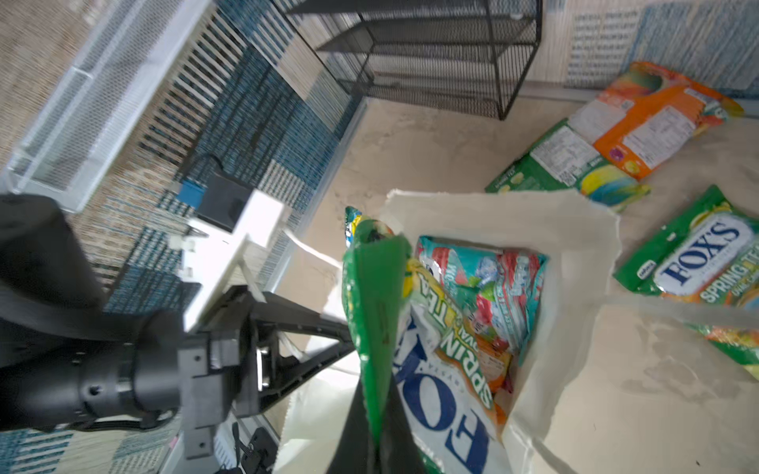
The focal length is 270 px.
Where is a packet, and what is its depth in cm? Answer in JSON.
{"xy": [654, 107], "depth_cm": 33.4}
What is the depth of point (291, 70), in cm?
55.5
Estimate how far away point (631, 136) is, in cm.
34.1
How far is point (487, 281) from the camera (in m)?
0.286
